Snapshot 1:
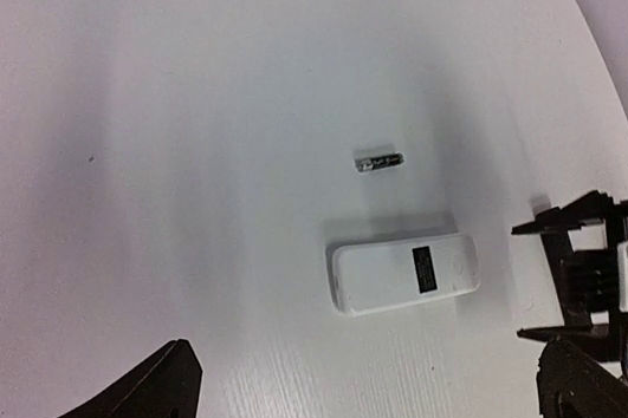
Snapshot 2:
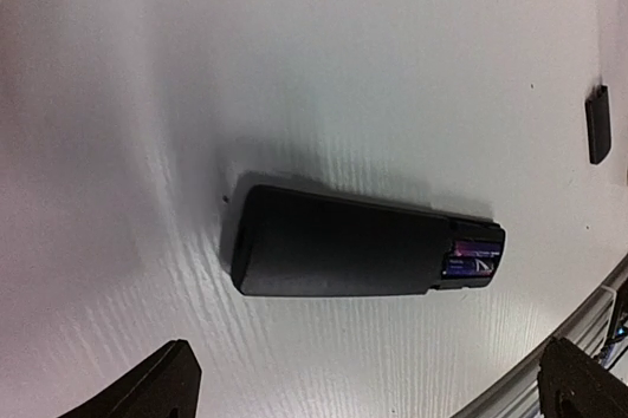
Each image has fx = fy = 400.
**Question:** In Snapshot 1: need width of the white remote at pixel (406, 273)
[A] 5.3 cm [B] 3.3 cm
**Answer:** A

